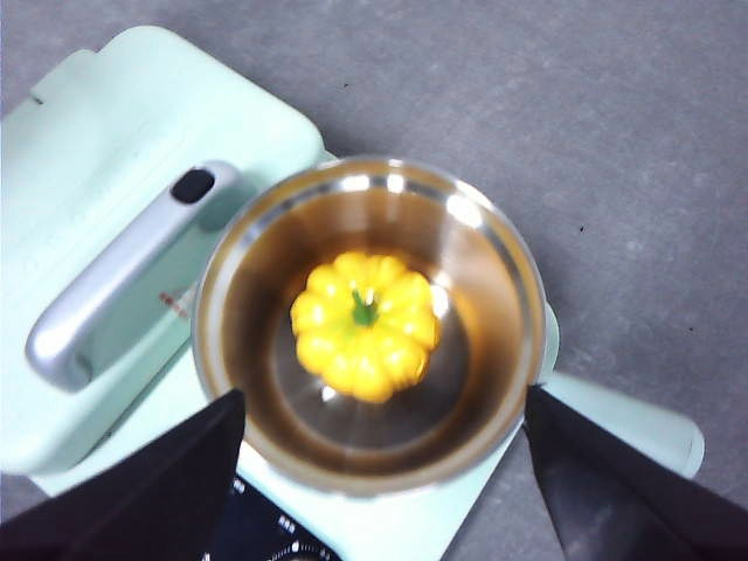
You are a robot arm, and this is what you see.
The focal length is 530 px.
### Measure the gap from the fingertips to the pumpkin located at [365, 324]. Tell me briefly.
I estimate 0.141 m.

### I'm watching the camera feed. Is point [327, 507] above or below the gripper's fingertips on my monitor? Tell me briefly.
In the image, point [327, 507] is below the gripper's fingertips.

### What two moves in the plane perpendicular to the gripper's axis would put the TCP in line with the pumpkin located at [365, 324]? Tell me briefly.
Move the gripper 0.010 m left and 0.045 m down.

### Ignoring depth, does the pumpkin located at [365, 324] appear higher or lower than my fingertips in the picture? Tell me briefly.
In the picture, the pumpkin located at [365, 324] appears higher than the fingertips.

